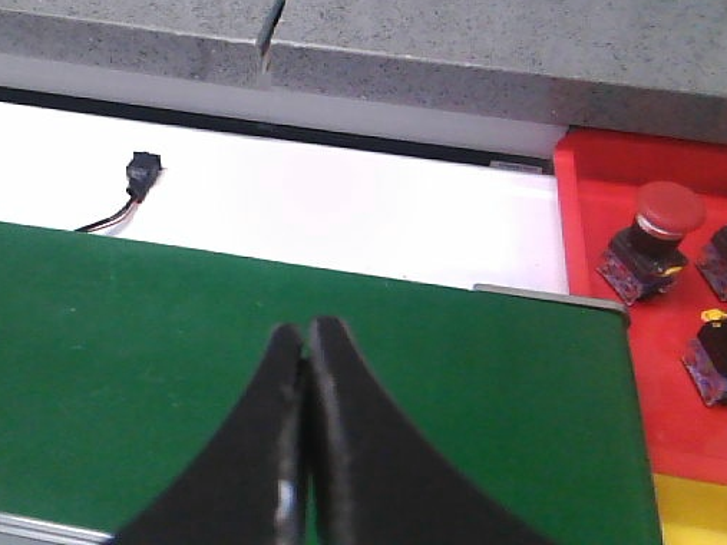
Which side of the image, right or left, is nearer to the red button at (670, 207)?

Right.

If the robot shifts sideways to the camera's right, does it go away from or toward the red tray at (699, 443)?

Toward.

